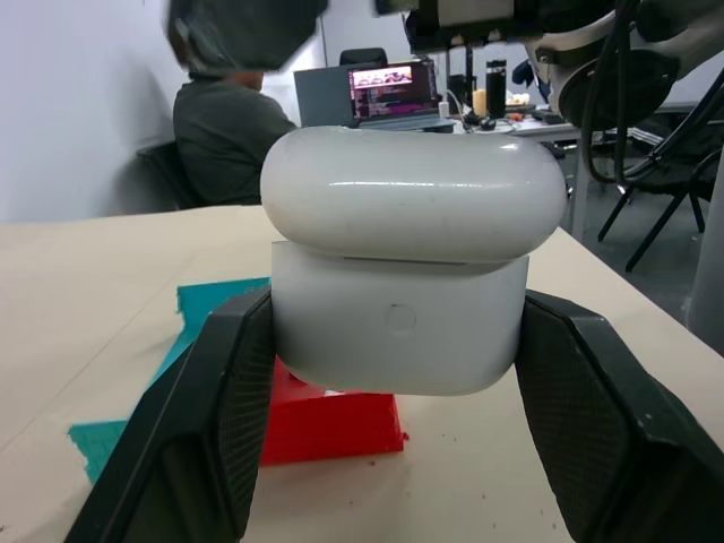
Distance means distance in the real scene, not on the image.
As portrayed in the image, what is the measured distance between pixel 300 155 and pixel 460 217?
0.030 metres

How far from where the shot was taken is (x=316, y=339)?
8.7 centimetres

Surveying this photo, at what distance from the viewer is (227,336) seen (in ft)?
0.241

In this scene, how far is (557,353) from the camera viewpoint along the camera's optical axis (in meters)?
0.077

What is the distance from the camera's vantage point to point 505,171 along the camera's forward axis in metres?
0.074

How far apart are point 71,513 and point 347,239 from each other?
0.224 metres

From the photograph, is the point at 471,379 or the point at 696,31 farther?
the point at 696,31

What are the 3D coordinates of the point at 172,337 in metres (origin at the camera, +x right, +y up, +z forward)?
(-0.150, -0.053, 0.359)

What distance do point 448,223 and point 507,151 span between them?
1.8 centimetres

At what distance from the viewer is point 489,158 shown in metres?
0.076

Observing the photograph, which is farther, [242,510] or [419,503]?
[419,503]

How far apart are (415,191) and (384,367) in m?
0.034

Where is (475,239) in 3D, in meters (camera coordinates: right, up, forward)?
(0.020, 0.006, 0.074)

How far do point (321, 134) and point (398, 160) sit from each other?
0.055ft

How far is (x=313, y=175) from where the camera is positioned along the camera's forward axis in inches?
2.97

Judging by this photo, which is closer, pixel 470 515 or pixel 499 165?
pixel 499 165

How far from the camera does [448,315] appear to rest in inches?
3.19

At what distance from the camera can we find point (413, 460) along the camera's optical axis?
22.0 centimetres

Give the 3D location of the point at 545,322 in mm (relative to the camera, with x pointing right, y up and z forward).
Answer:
(35, -10, 83)

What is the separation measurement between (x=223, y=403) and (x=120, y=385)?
28.9 cm

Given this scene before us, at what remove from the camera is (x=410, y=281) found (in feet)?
0.265
